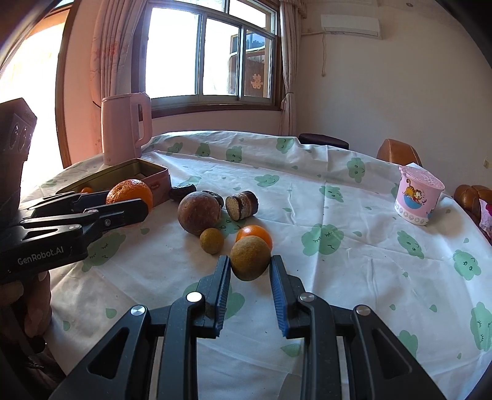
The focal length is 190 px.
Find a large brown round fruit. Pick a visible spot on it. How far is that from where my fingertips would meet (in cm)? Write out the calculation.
Where the fingertips would meet: at (249, 264), depth ≈ 12.9 cm
Large brown round fruit: at (199, 211), depth ≈ 19.5 cm
Forward = object depth - fingertip depth = 19.5 - 12.9 = 6.6 cm
Right of the fingertips ≈ -5.3 cm
Down from the fingertips ≈ -3.7 cm
Total distance = √(forward² + right² + down²) = √(6.6² + (-5.3)² + (-3.7)²) = 9.2 cm
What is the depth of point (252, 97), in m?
1.837
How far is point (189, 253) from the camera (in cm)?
18.9
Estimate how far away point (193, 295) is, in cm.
7.7
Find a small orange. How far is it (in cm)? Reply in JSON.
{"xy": [250, 230], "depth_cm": 18.1}
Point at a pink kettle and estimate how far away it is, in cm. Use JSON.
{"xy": [120, 128], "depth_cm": 42.0}
